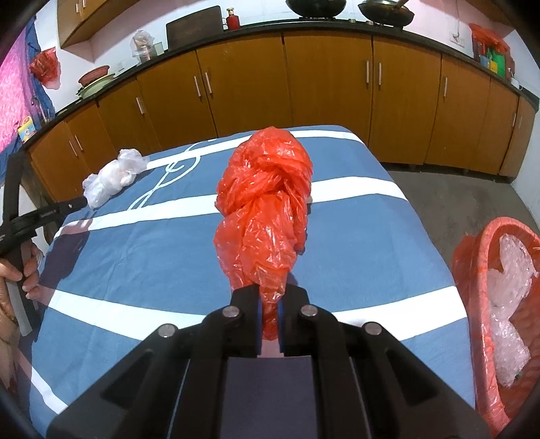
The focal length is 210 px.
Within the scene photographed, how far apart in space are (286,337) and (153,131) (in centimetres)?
121.8

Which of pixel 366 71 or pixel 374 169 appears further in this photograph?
pixel 366 71

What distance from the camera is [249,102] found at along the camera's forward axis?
2.693 ft

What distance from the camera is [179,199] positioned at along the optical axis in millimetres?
229

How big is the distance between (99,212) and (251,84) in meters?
0.793

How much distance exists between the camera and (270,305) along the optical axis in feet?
0.308

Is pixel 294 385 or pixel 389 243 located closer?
pixel 294 385

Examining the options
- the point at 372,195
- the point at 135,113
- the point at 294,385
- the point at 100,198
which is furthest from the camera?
the point at 135,113

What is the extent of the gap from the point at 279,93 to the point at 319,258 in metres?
0.856

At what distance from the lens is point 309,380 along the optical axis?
0.092 metres

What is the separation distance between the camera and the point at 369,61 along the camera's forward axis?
23.54 inches

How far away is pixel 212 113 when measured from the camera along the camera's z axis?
874 mm

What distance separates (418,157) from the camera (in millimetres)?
883

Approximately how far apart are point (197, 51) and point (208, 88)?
0.196 m

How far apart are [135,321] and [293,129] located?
326mm

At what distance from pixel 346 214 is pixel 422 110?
3.273 feet

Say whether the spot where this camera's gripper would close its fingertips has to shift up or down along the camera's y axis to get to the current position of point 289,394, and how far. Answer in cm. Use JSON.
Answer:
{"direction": "down", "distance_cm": 6.4}

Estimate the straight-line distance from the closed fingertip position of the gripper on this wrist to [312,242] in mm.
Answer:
49

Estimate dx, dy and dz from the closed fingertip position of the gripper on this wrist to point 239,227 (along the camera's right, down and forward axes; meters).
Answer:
(-0.018, -0.032, -0.015)

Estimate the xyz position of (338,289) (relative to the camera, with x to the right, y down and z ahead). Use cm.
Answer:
(4.7, 4.7, 13.0)

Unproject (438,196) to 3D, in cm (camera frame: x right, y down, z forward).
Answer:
(90.9, -12.9, 82.8)

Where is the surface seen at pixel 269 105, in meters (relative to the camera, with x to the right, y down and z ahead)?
(0.002, -0.513, 0.824)

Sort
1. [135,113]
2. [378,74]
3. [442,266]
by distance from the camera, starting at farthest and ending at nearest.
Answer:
[135,113] → [378,74] → [442,266]

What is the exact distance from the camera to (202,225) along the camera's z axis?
19.2 centimetres

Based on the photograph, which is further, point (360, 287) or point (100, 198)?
point (100, 198)

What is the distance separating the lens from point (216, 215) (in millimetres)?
198

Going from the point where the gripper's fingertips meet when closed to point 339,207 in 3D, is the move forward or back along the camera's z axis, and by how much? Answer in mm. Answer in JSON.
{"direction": "forward", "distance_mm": 50}
